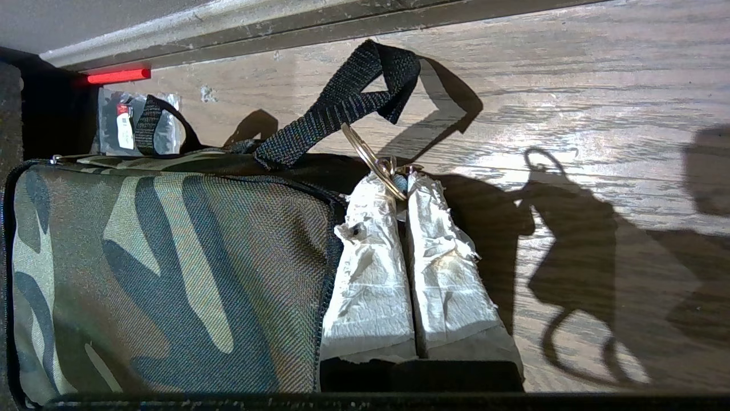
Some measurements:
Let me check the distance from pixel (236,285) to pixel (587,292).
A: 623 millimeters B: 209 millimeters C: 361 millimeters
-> B
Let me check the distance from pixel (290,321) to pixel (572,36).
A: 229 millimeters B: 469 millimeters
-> A
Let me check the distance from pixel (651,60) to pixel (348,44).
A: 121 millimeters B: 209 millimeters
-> B
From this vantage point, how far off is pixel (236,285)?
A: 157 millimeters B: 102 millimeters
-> A
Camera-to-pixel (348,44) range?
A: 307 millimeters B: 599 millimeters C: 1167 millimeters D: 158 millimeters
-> A
